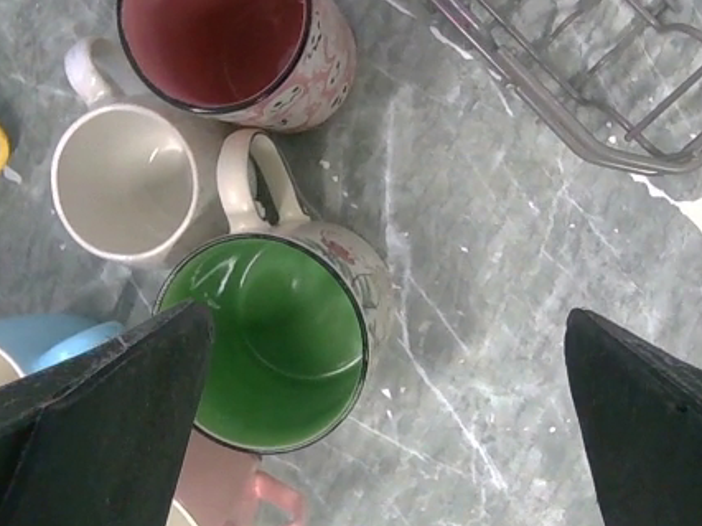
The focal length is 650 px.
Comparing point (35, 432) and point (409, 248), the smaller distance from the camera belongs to point (35, 432).
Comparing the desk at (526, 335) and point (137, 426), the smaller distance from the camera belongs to point (137, 426).
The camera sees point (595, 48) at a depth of 13.9 inches.
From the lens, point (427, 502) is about 15.9 inches away.
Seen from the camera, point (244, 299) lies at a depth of 15.5 inches.
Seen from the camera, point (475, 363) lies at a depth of 15.3 inches.
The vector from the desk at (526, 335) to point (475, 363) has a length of 1.4 inches.
